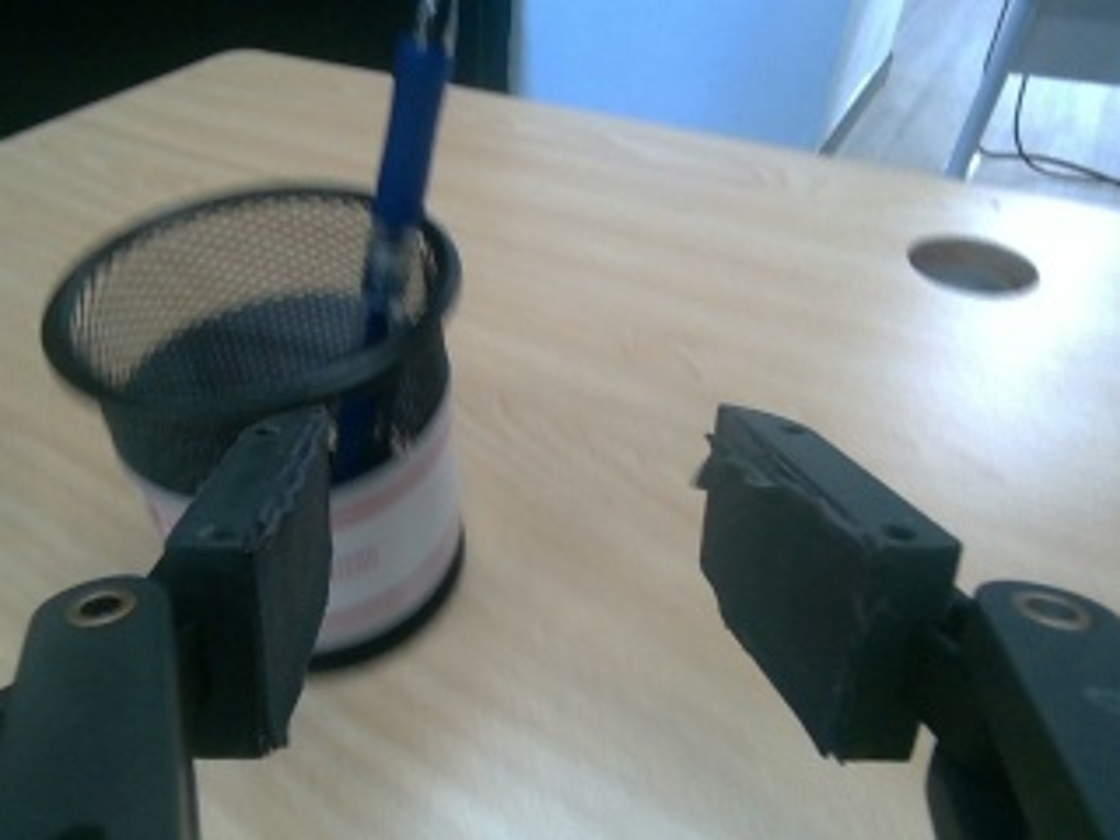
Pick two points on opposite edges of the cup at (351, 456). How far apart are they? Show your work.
True size: about 12.3 cm
Edges: (190, 208), (444, 598)
Apparent size = sqrt((444 - 190)^2 + (598 - 208)^2) = 465 px
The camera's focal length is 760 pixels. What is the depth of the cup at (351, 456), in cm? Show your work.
Distance = focal length * true size / apparent size = 760 * 12.3 / 465 = 20.1 cm
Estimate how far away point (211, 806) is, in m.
0.178
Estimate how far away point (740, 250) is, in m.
0.349
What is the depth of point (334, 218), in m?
0.200
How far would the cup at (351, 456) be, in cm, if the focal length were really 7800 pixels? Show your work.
Distance = focal length * true size / apparent size = 7800 * 12.3 / 465 = 206.3 cm
